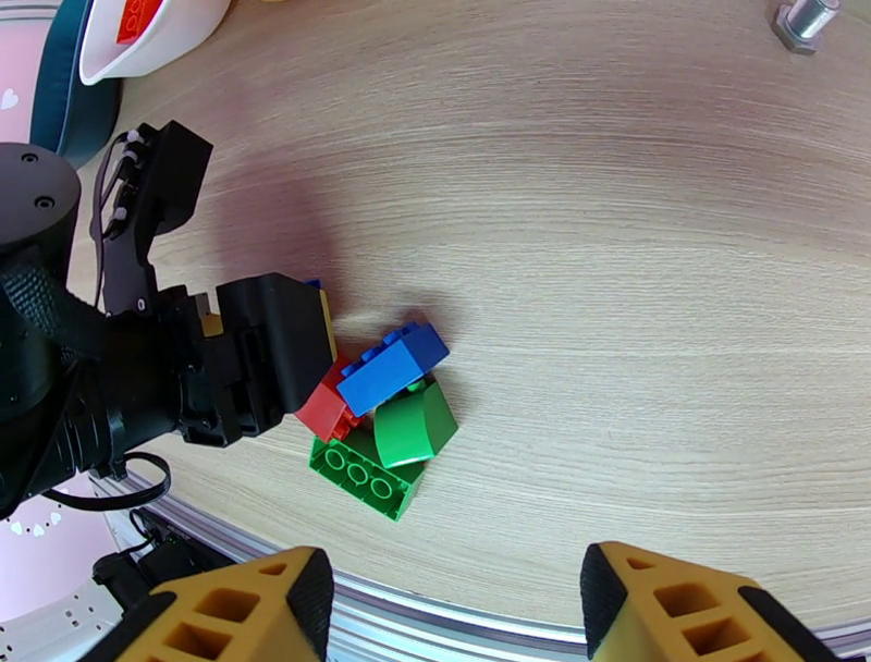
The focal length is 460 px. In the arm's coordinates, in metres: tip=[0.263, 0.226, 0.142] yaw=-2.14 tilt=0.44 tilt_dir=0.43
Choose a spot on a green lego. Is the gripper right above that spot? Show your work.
Green lego: at (415, 424)
Where the gripper would land: (562, 381)
Offset right in the image ≈ -0.064 m
Offset up in the image ≈ -0.019 m
Image right, in the arm's axes = (cos(yaw), sin(yaw)) = (cos(-2.14), sin(-2.14)) = (-0.539, -0.842)
Image up, in the arm's axes = (-sin(yaw), cos(yaw)) = (0.842, -0.539)
Move = offset right × image right + offset up × image up = -0.064 × (-0.539, -0.842) + (-0.019) × (0.842, -0.539) = (0.018, 0.064) m
Target = tip + move = (0.263, 0.226) + (0.018, 0.064) = (0.281, 0.290) m
Distance to move = √(0.018² + 0.064²) = 0.066 m
Lined up (within 0.02 m)? 0.066 ≥ 0.02, so no
